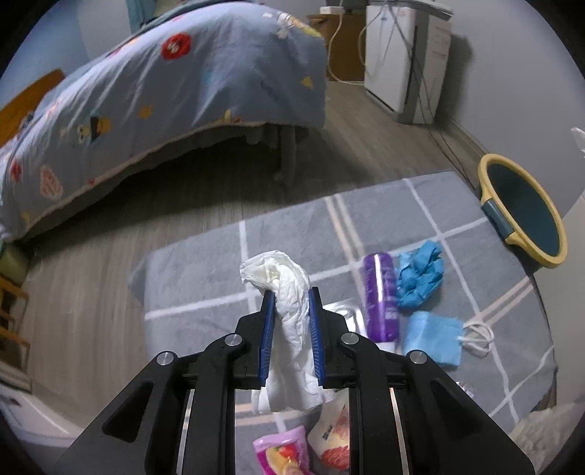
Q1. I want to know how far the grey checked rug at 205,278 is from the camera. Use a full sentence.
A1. The distance from the camera to the grey checked rug at 205,278 is 0.246 metres.

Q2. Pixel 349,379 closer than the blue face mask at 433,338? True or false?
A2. True

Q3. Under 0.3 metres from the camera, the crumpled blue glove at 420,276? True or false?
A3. True

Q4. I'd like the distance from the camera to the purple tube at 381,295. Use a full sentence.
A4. The purple tube at 381,295 appears at a camera distance of 0.195 metres.

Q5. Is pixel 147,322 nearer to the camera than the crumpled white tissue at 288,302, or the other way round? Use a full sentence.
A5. Looking at the crumpled white tissue at 288,302 and pixel 147,322, what sits nearer the lens is the crumpled white tissue at 288,302.

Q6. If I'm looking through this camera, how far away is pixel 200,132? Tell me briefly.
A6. Pixel 200,132 lies at roughly 0.509 metres from the camera.

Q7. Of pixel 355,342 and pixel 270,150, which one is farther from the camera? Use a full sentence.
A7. Measured from the camera, the farther of pixel 270,150 and pixel 355,342 is pixel 270,150.

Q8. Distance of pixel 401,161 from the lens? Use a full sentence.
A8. In this image, the depth of pixel 401,161 is roughly 0.688 metres.

